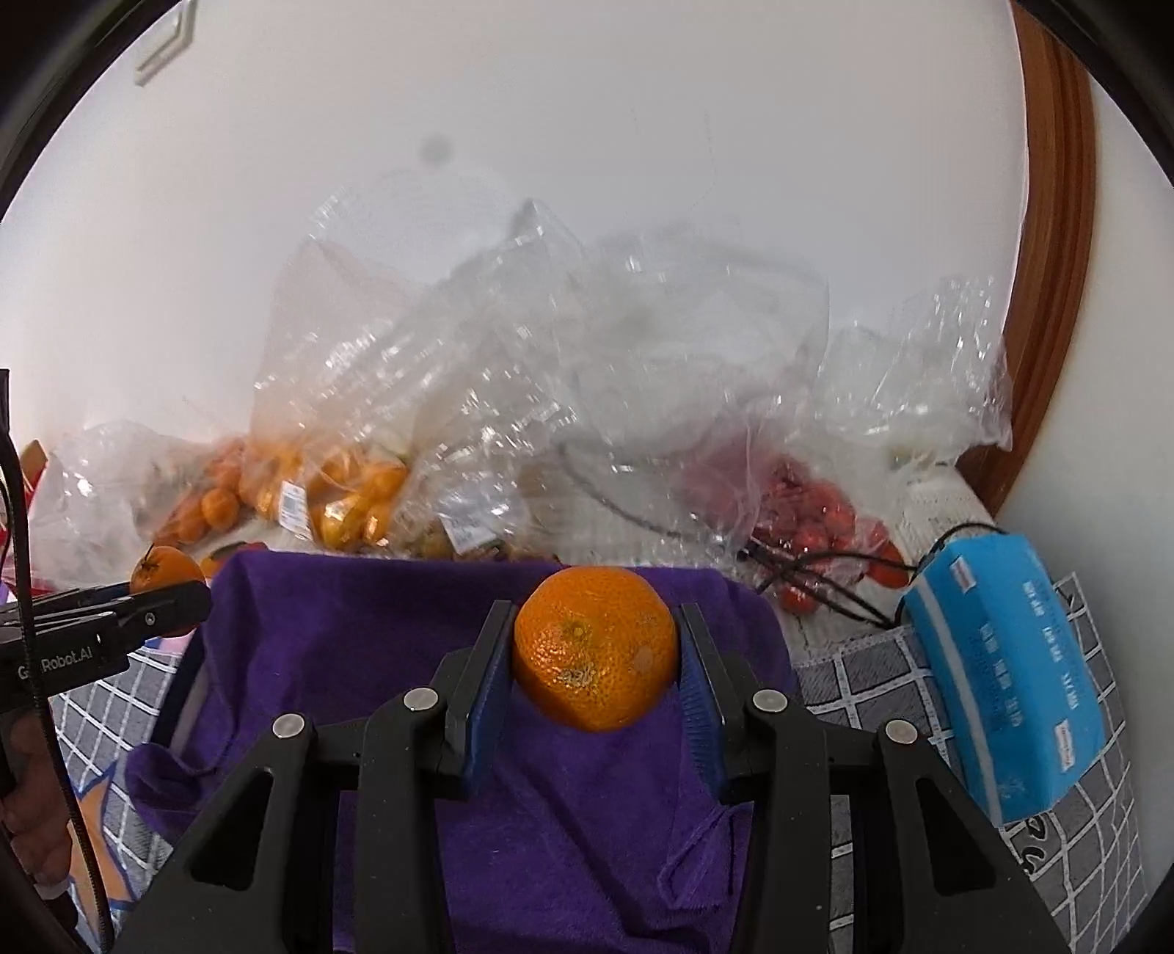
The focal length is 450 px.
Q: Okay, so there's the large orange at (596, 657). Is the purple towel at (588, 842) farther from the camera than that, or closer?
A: Farther.
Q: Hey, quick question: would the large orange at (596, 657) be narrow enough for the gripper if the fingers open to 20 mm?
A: No.
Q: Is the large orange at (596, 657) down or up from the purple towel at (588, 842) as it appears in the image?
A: Up.
